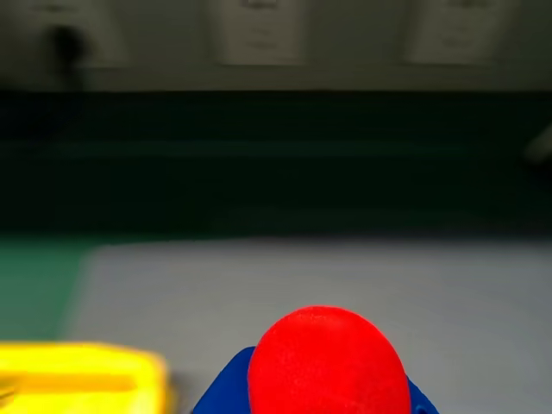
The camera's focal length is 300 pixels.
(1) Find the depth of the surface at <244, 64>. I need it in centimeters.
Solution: 35.1 cm, roughly.
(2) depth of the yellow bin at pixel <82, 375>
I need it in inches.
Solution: About 6.3 in from the camera.
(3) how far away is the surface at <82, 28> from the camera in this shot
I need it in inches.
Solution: About 12.7 in from the camera.
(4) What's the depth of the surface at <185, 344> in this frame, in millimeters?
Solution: I'd say 207 mm.
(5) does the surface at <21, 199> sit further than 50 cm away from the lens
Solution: nope
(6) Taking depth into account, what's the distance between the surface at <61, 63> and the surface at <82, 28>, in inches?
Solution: Looks like 2.3 in.
